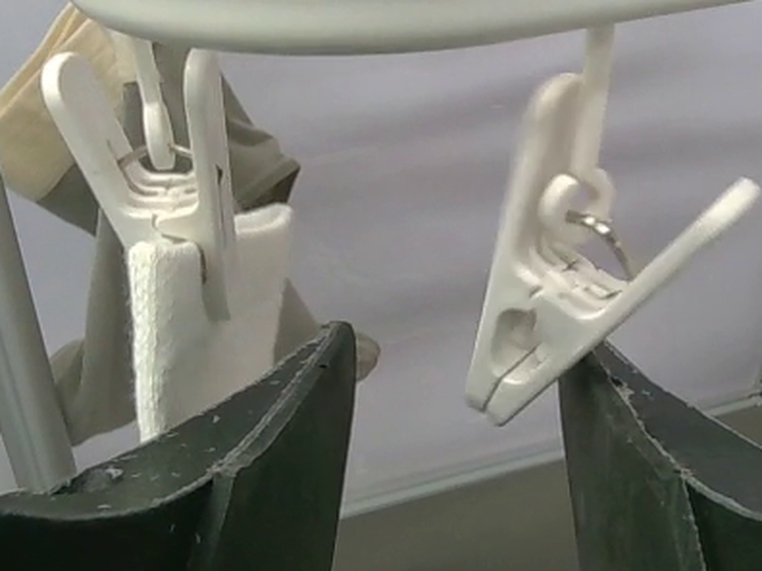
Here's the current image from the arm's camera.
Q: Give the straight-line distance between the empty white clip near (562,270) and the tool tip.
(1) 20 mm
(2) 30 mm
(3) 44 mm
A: 3
